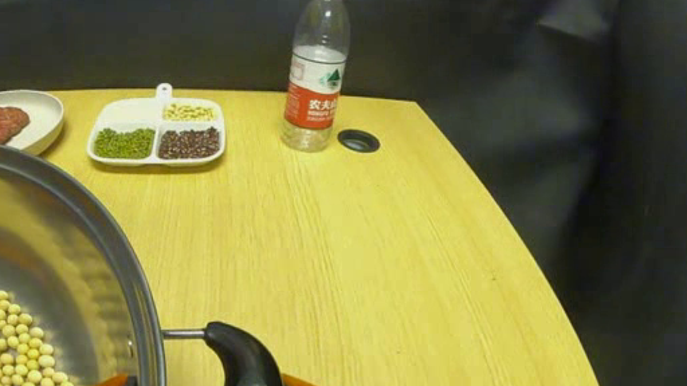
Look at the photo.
<question>From this vantage point, how far off is the spot at x=334, y=251? [inches] No need to be exact. Use a full sentence.</question>
<answer>From the lens, the spot at x=334, y=251 is about 15 inches away.</answer>
<question>How far back from the lens is the spot at x=346, y=105? [inches] No need to be exact. Use a full sentence.</question>
<answer>The z-distance from the camera to the spot at x=346, y=105 is 25 inches.</answer>
<question>Of the spot at x=197, y=19 and the spot at x=93, y=132, which has the smaller depth? Use a full sentence.</question>
<answer>Between the spot at x=197, y=19 and the spot at x=93, y=132, the one closer to the camera is the spot at x=93, y=132.</answer>
<question>please estimate depth for the spot at x=165, y=93
[inches] No need to be exact. Use a full sentence.</question>
<answer>From the viewpoint of this photo, the spot at x=165, y=93 is 21 inches away.</answer>
<question>From the camera's point of view, which is nearer: the spot at x=431, y=77 or the spot at x=23, y=383? Use a full sentence.</question>
<answer>For the spot at x=431, y=77 versus the spot at x=23, y=383, closer to the camera is the spot at x=23, y=383.</answer>
